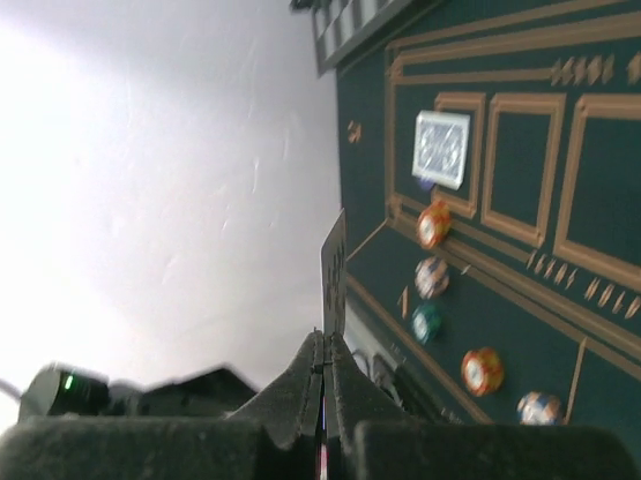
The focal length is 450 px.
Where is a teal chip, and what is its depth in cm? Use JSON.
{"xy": [425, 317], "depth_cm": 53.6}
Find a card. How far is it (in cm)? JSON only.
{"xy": [440, 139], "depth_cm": 46.0}
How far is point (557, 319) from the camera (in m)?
0.350
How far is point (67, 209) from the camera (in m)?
0.730
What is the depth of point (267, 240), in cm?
85.1
